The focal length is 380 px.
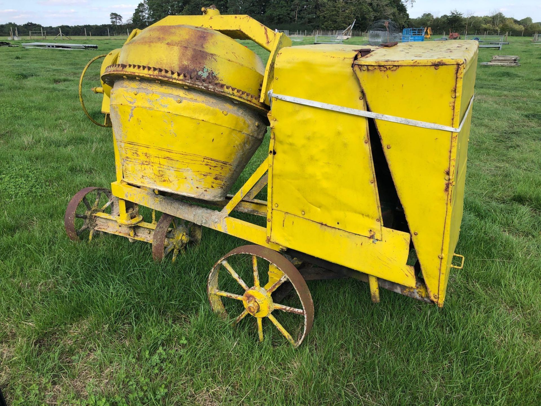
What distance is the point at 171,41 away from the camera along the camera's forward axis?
7.72 feet

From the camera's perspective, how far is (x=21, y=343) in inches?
91.6

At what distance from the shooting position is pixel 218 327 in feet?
8.08

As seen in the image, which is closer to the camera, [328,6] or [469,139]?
[469,139]

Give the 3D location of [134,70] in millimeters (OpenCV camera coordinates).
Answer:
(-864, -839, 2398)

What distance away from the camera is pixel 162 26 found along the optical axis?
2461 millimetres

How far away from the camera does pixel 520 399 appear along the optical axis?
203 centimetres

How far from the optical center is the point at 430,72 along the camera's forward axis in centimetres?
160

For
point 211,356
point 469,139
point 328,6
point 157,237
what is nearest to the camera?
point 211,356

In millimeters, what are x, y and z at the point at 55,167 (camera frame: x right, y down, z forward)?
(-2791, -463, 4914)

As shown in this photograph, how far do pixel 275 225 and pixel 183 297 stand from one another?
37.5 inches

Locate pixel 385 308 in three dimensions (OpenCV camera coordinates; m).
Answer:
(0.82, 0.75, 2.68)

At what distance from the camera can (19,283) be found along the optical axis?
9.30 ft

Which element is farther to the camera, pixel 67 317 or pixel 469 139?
pixel 469 139

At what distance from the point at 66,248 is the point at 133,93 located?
1.63 metres

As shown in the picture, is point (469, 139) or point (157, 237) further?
point (469, 139)

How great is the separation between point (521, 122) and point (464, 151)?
294 inches

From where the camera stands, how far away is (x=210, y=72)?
2.33 m

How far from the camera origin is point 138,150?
102 inches

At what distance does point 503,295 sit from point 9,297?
11.8 ft

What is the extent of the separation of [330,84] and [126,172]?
1.65 metres

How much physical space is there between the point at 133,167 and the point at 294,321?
5.11 ft

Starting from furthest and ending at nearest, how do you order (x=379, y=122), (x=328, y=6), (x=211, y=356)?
(x=328, y=6), (x=211, y=356), (x=379, y=122)
